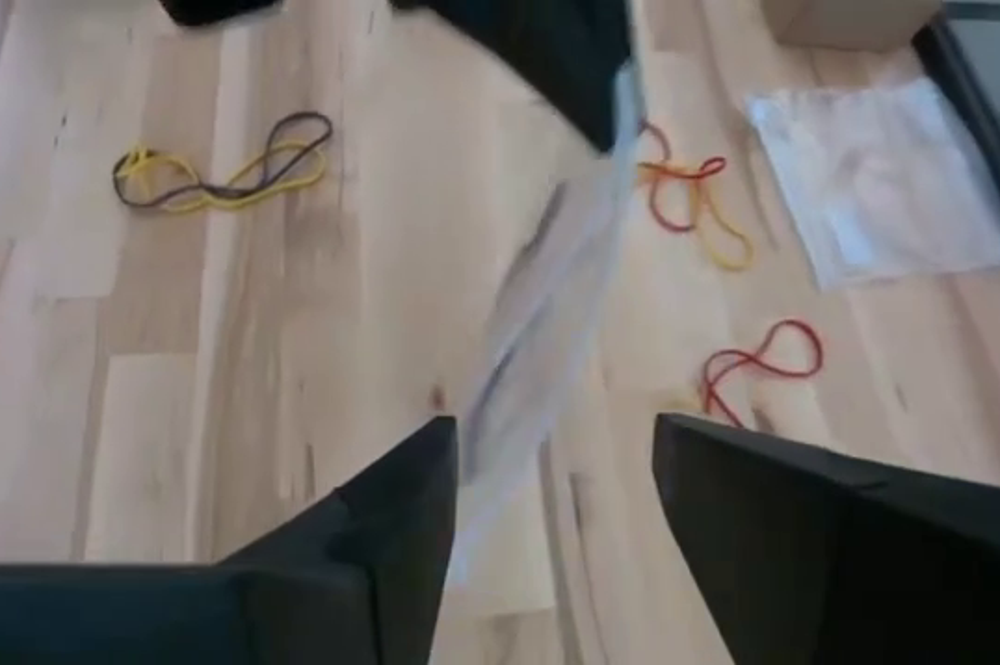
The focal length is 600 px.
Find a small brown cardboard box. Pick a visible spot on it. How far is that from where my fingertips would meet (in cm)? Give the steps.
Where the fingertips would meet: at (557, 437), depth ≈ 10.9 cm
Small brown cardboard box: at (881, 25), depth ≈ 45.9 cm
Ahead = object depth - fingertip depth = 45.9 - 10.9 = 35.0 cm
Right of the fingertips ≈ 28.4 cm
Down from the fingertips ≈ -25.7 cm
Total distance = √(ahead² + right² + down²) = √(35.0² + 28.4² + (-25.7)²) = 51.9 cm
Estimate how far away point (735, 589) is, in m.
0.077
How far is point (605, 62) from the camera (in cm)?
14.0
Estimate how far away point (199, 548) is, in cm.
28.8
